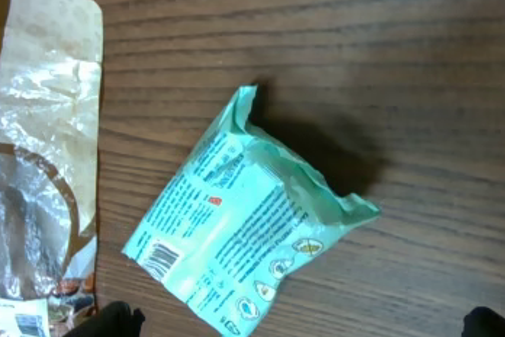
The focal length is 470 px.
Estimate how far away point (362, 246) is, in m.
0.215
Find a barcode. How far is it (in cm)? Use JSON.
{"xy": [164, 254], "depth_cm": 23.0}
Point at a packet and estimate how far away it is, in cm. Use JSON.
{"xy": [248, 215], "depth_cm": 19.6}
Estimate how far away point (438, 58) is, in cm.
17.4
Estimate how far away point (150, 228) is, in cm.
22.1
